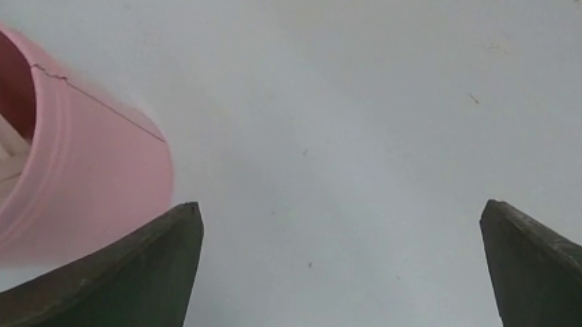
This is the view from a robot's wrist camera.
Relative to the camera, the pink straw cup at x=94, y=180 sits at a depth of 24.0 centimetres.
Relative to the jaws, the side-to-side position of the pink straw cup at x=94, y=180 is 11.2 centimetres to the left.
